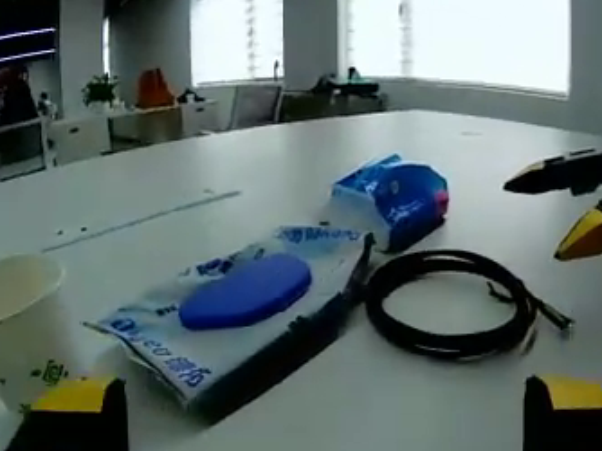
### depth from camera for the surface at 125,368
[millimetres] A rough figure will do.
214 mm

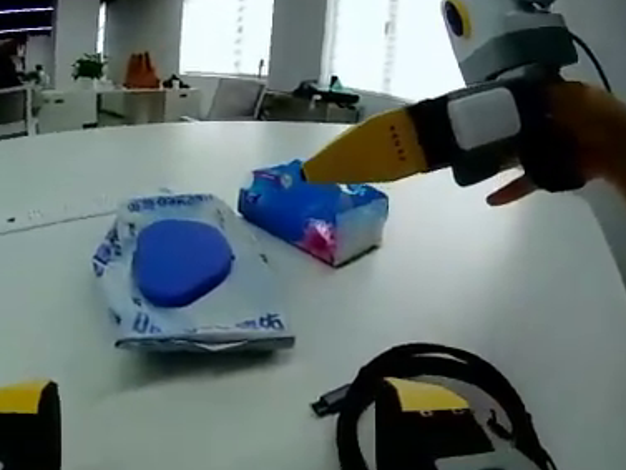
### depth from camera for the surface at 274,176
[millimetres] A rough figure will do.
369 mm

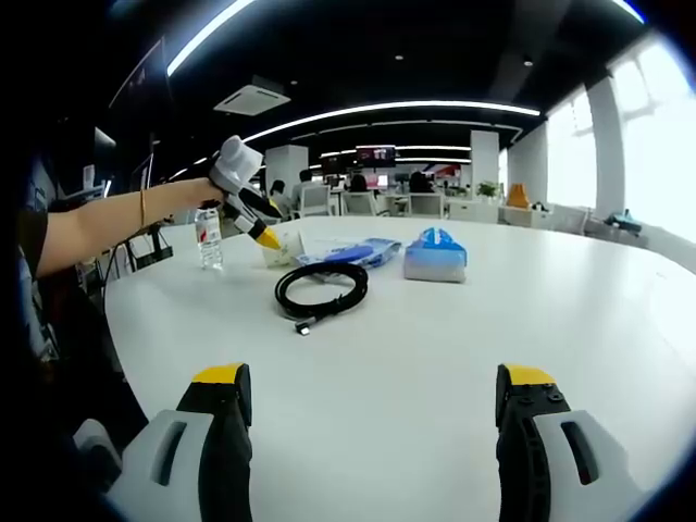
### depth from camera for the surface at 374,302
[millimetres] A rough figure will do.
306 mm

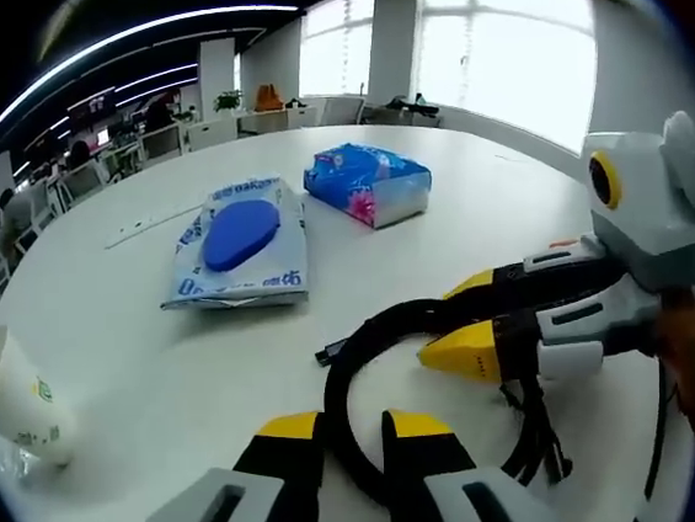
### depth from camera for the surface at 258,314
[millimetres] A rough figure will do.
177 mm

